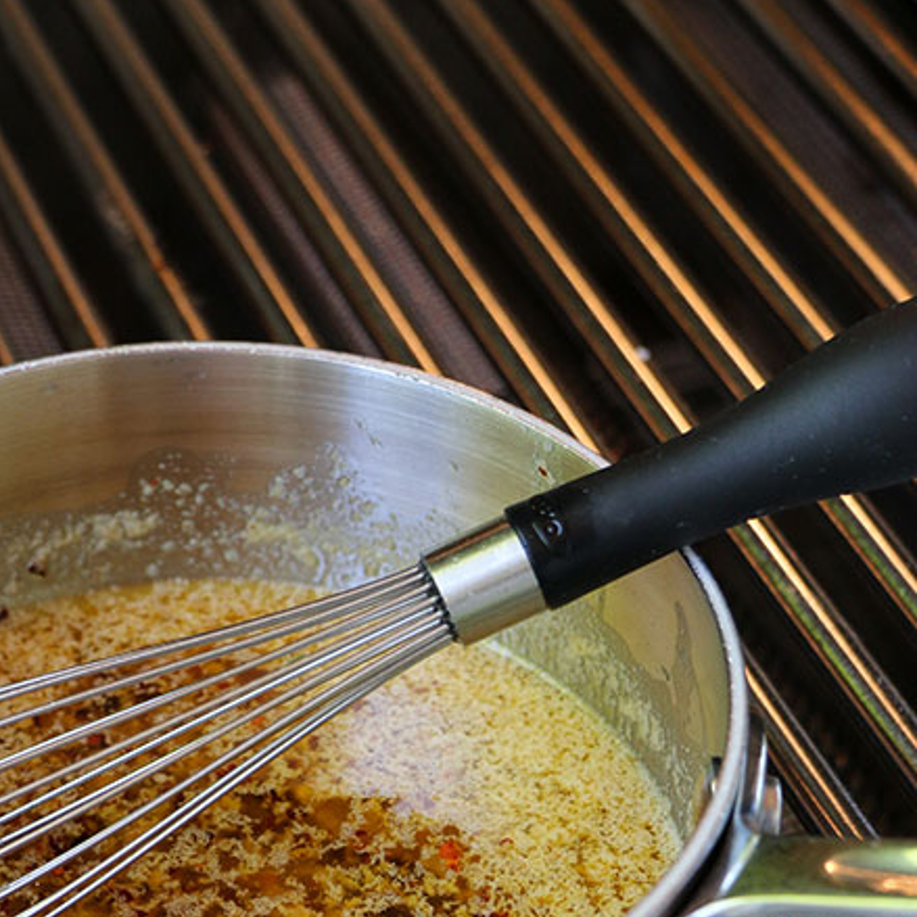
- In this photo, does the whisk loop at (61,773) lie less than 300 mm from the point the shot was taken from? Write 1 for yes and 0 for no.
- 0
- How far from the whisk loop at (61,773) is the spot at pixel (468,863)? I need it in mm. Tell me briefly.
- About 80 mm, straight-line.
- What depth does the camera see the metal ferrule of whisk at (485,581) at? I need it in mm. Tell me briefly.
- Depth: 495 mm.
- Please report the distance between the lens and the spot at pixel (276,377). I need it in mm. Tell me briefly.
- Approximately 572 mm.
